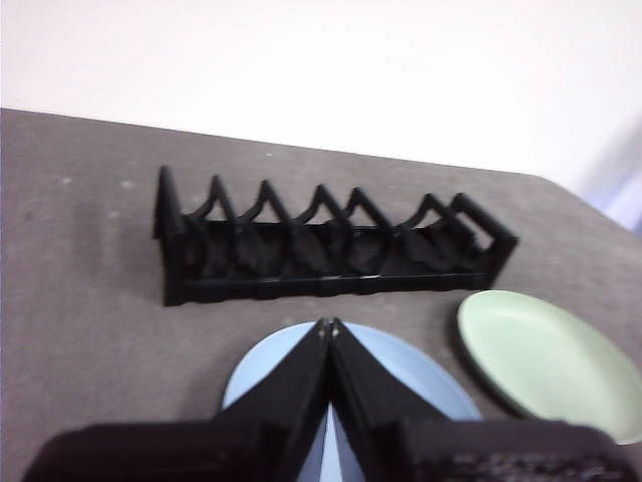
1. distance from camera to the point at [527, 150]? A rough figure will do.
105 centimeters
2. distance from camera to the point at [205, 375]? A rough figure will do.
35 centimeters
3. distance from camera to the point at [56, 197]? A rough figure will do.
48 centimeters
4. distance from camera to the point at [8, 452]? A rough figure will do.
26 centimeters
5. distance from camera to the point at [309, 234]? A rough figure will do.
51 centimeters
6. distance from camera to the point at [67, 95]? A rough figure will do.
64 centimeters
